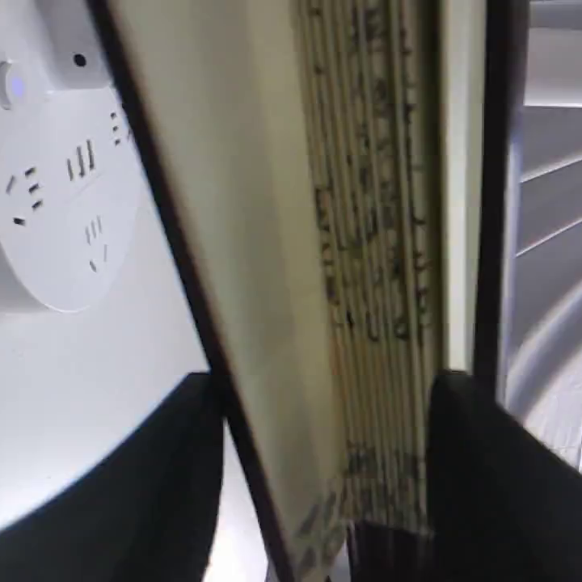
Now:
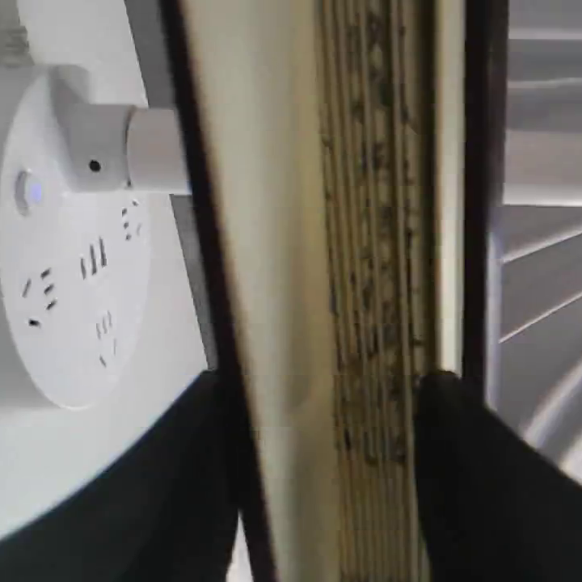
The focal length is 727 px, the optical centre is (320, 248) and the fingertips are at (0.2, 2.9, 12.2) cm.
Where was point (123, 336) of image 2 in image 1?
[113, 243]
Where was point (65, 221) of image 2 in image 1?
[50, 119]
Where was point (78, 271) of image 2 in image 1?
[65, 172]
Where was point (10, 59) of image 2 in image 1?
out of view
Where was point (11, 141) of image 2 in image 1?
out of view
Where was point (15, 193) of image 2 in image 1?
out of view
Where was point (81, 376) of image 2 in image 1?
[71, 279]
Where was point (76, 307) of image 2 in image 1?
[63, 209]
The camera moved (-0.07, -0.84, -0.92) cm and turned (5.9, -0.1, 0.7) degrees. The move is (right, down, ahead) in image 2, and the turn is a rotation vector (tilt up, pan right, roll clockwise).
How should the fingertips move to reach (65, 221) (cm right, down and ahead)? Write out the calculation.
Same point in image 1: (50, 119)
Lens distortion: small, but the point shifts too little to triangulate reliably
Depth by eye ≈ 28.8 cm
Right of the camera = (x − centre x) × depth ÷ focal length = (65 − 320) × 28.8 ÷ 727 = -10.1 cm
Down from the camera = (y − centre y) × depth ÷ focal length = (221 − 248) × 28.8 ÷ 727 = -1.1 cm
Offset = (right, down, depth) − fingertips = (-10.1, -1.1, 28.8) − (0.2, 2.9, 12.2) = (-10.3, -4.0, 16.6) cm
Would the fingertips close on that exact spot? no
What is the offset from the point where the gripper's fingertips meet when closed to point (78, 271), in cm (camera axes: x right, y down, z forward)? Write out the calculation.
Same point in image 1: (65, 172)
Lens distortion: small
Without the rotation = (65, 172) rotated by (-5.9, 0.1, -0.7) degrees = (67, 250)
Parallax in y = 250 − 271 = -21 px
Pixels from centre = 250 − 248 = 2 px
Depth = (focal length × move down − pixels from centre × move ahead) ÷ parallax = (727 × (-0.84) − 2 × (-0.92)) ÷ (-21) = (-610.68 − (-1.84)) ÷ (-21) = -608.84 ÷ (-21) = 29.0 cm
Right of the camera = (x − centre x) × depth ÷ focal length = (78 − 320) × 29.0 ÷ 727 = -9.7 cm
Down from the camera = (y − centre y) × depth ÷ focal length = (271 − 248) × 29.0 ÷ 727 = 0.9 cm
Offset = (right, down, depth) − fingertips = (-9.7, 0.9, 29.0) − (0.2, 2.9, 12.2) = (-9.9, -2.0, 16.8) cm
Would the fingertips close on that exact spot? no
